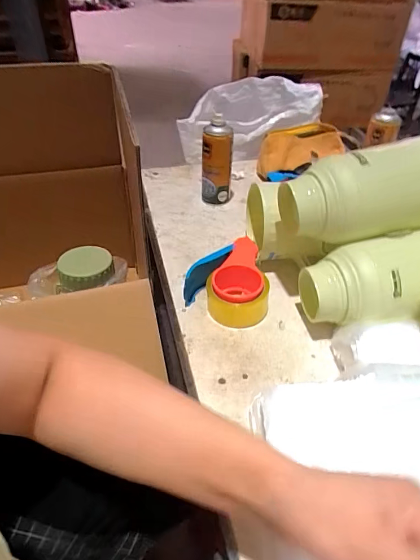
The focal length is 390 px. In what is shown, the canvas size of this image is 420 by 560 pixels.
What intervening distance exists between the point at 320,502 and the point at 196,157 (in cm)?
94.8

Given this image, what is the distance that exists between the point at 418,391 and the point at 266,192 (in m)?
0.381

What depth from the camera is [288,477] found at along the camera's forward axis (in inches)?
10.03

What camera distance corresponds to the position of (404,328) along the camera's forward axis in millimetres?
515

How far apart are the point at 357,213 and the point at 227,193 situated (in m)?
0.363

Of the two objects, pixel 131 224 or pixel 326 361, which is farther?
pixel 131 224

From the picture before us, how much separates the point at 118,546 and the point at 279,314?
370mm

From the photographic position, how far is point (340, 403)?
446 millimetres

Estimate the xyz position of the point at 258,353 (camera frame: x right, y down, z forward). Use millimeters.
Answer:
(69, 105, 556)

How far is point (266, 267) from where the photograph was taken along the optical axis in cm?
70.2

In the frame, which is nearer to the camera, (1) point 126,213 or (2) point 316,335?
(2) point 316,335

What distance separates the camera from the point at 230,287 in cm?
60.5

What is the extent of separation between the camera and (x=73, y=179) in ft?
3.151

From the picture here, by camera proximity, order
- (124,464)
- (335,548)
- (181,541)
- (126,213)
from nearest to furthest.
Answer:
(335,548)
(124,464)
(181,541)
(126,213)

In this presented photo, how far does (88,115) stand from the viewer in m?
0.911

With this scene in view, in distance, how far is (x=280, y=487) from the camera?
252 mm

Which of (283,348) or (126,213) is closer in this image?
(283,348)

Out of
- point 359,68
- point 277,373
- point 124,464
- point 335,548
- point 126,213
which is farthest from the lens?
point 359,68

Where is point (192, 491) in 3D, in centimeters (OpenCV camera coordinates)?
(-1.2, 15.3, 28.2)

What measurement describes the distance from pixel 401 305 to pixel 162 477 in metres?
0.392

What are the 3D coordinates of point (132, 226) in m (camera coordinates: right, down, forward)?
(-0.206, -0.144, 1.045)

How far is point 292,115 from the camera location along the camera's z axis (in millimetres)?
1040

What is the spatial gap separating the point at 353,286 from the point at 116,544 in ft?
1.427
